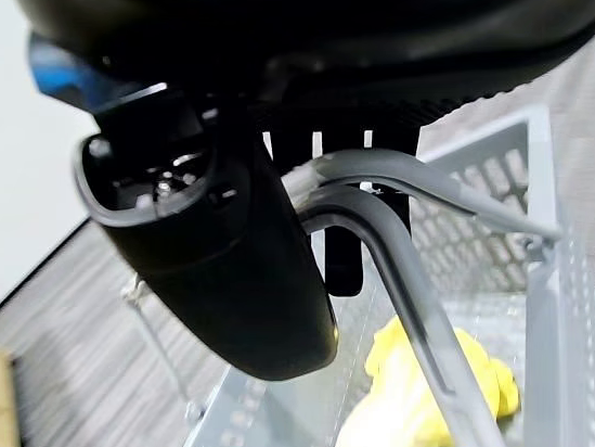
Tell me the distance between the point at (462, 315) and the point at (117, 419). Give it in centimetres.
110.0 cm
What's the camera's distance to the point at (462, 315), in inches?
13.9 in
